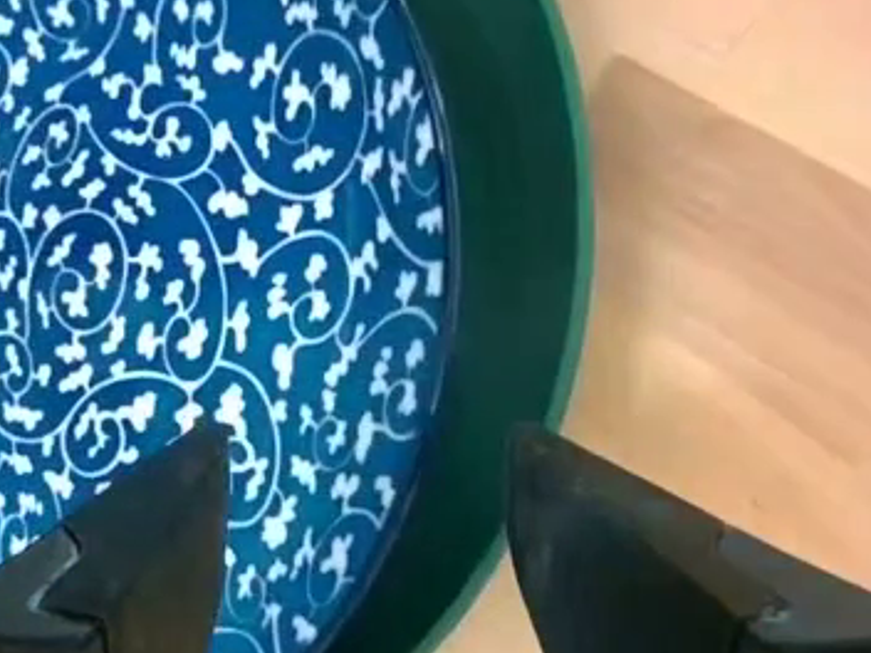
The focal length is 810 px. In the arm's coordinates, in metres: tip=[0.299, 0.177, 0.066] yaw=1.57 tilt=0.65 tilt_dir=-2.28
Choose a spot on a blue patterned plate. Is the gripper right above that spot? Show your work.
Blue patterned plate: at (132, 243)
Where the gripper would land: (544, 420)
Gap right in the image: about -0.085 m
Gap up in the image: about 0.039 m
Image right, in the arm's axes = (cos(yaw), sin(yaw)) = (cos(1.57), sin(1.57)) = (0.001, 1.000)
Image up, in the arm's axes = (-sin(yaw), cos(yaw)) = (-1.000, 0.001)
Move = gap right * image right + gap up * image up = -0.085 * (0.001, 1.000) + 0.039 * (-1.000, 0.001) = (-0.039, -0.085) m
New position = tip + move = (0.299, 0.177) + (-0.039, -0.085) = (0.260, 0.092) m
Distance to move = sqrt((-0.039)^2 + (-0.085)^2) = 0.094 m
Lined up (within 0.02 m)? 0.094 >= 0.02, so no
